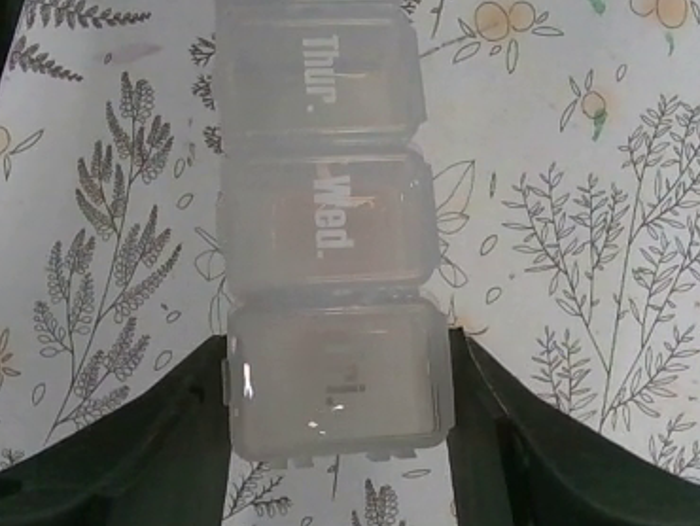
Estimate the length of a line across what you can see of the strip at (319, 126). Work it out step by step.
Real span ≈ 3.9 cm
Edges: (222, 131), (420, 121)
Apparent span = √((420 − 222)² + (131 − 121)²) = 198 px
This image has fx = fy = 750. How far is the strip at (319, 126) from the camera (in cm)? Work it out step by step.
Distance from the camera = focal length × real span ÷ apparent span = 750 × 3.9 ÷ 198 = 14.8 cm
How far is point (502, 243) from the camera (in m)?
0.23
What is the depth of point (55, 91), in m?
0.22
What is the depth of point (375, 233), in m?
0.14
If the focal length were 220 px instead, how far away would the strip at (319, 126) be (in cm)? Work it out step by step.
Distance from the camera = focal length × real span ÷ apparent span = 220 × 3.9 ÷ 198 = 4.3 cm
